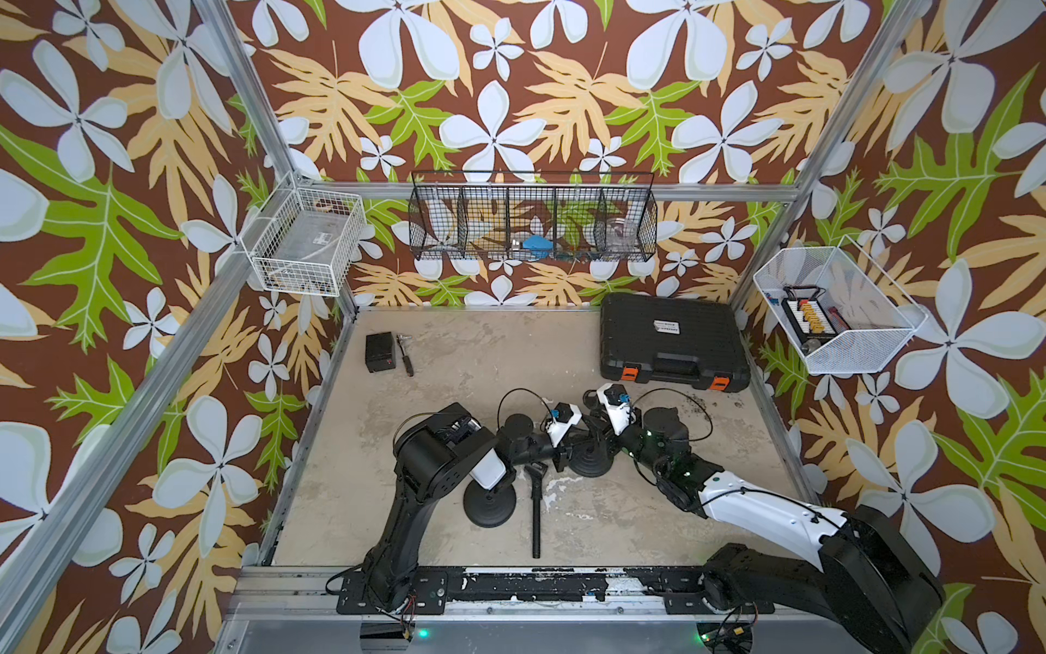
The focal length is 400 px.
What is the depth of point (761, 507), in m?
0.531
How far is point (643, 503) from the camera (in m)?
0.867
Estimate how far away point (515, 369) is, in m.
1.089
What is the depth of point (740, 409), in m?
1.019
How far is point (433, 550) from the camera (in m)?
0.809
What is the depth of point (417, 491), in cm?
56.4
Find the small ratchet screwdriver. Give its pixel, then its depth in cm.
(401, 339), 113.4 cm
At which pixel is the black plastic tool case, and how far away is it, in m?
(667, 336), 1.074 m
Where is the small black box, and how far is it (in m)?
(379, 352), 1.077 m
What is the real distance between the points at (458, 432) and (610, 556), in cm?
43.6
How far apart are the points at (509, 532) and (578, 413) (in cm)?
29.1
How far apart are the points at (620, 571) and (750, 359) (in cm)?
74.7
